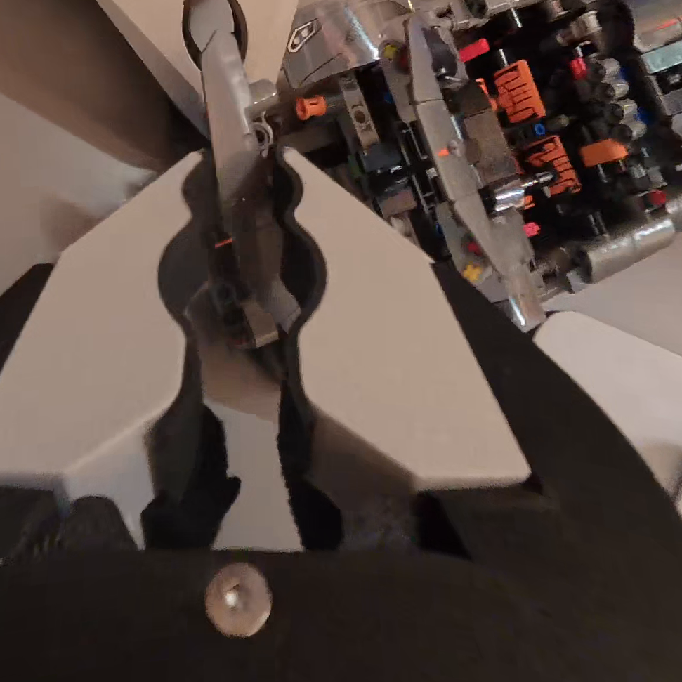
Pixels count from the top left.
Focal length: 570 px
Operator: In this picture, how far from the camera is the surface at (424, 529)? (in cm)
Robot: 7 centimeters.
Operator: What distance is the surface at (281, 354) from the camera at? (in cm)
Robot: 19 centimeters.
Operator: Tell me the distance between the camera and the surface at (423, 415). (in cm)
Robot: 8 centimeters.
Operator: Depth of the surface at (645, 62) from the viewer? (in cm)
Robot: 20 centimeters.
